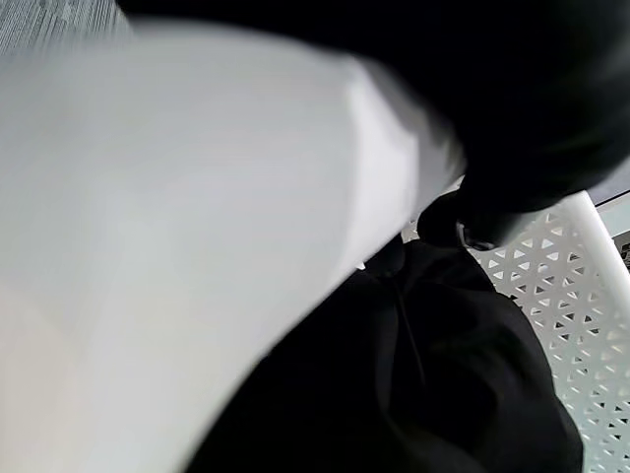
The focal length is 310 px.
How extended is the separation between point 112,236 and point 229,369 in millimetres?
34

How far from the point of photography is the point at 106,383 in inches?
1.96

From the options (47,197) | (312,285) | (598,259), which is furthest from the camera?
(598,259)

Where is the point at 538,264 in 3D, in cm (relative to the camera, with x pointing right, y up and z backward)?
(13.2, -0.6, -18.6)

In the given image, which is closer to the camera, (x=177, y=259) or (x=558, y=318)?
(x=177, y=259)

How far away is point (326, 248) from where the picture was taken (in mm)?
67

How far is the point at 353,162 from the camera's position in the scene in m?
0.063

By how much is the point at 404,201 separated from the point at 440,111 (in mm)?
19

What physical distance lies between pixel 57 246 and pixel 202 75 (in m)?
0.036

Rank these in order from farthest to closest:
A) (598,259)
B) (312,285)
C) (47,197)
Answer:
(598,259) > (312,285) > (47,197)

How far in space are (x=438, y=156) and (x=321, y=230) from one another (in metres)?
0.031

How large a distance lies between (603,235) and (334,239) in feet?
0.604

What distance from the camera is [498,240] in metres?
0.087

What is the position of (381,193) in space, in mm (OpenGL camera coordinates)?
(13, 13, -67)

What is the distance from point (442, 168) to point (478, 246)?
3.6cm

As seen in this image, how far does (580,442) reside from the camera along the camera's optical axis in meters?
0.098

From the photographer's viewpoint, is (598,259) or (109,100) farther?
(598,259)

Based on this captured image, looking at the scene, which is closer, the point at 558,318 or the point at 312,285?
the point at 312,285

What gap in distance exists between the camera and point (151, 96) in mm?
51

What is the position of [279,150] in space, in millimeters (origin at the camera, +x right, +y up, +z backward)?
(-8, 20, -57)

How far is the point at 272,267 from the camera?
0.063m

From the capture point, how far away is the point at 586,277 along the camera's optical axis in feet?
0.585

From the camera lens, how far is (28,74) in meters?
0.049
